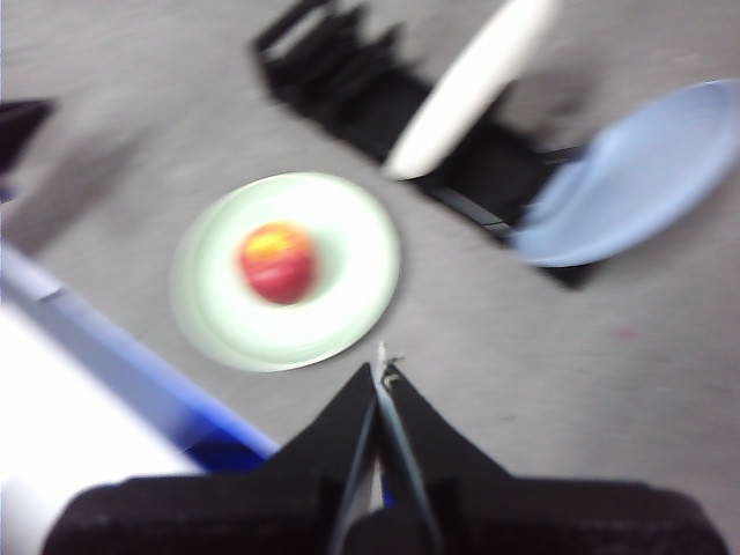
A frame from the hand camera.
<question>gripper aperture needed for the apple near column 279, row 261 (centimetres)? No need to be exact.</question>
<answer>My estimate is 7 cm.</answer>
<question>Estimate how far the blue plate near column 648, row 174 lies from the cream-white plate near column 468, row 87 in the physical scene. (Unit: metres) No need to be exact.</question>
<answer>It comes to 0.18 m.</answer>
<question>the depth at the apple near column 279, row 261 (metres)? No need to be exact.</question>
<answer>It's 0.44 m away.</answer>
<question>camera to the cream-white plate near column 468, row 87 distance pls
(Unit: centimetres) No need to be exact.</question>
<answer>It's roughly 37 cm from the lens.</answer>
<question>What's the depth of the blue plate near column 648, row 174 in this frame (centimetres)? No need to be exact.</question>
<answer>Roughly 44 cm.</answer>
